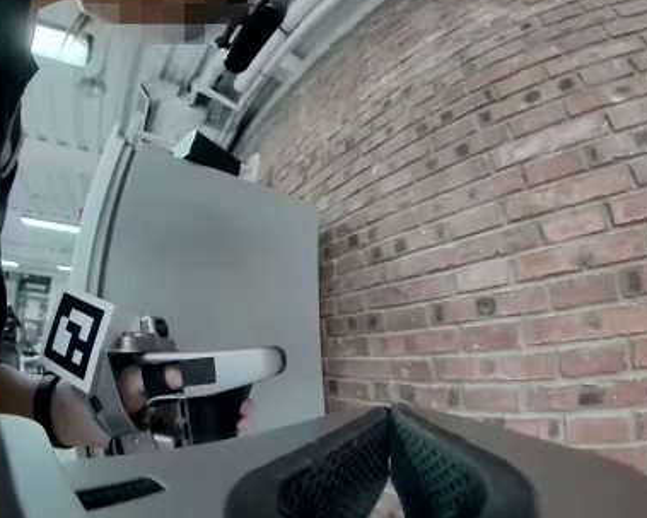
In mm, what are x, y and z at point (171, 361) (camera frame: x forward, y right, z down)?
(174, -112, 71)

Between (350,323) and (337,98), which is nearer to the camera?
(350,323)

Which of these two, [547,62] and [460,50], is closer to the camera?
[547,62]

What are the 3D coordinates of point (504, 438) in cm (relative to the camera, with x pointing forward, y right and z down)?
(5.7, 5.4, 5.7)

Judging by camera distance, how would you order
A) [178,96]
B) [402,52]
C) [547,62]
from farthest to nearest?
[178,96] → [402,52] → [547,62]

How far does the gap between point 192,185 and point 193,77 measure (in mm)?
1904

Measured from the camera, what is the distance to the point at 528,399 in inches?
12.96

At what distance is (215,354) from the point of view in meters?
0.188

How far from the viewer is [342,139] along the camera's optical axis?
937 mm

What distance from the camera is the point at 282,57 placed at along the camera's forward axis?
1.296 metres

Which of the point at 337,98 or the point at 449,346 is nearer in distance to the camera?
the point at 449,346

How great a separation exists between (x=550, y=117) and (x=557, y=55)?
0.655 ft

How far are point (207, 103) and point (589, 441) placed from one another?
251.7 centimetres

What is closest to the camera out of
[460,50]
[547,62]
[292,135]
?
[547,62]

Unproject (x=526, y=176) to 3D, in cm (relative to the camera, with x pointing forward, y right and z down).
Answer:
(40.6, 39.6, -17.5)

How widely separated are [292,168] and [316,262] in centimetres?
62.3

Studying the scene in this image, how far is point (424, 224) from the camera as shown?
585 mm

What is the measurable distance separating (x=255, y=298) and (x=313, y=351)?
8.39 inches

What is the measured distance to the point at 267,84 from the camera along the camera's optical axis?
175.8cm

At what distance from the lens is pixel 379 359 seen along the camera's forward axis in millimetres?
621

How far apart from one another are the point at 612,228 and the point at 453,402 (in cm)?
45.9

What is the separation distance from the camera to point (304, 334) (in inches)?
26.92

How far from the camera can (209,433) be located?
20.8cm
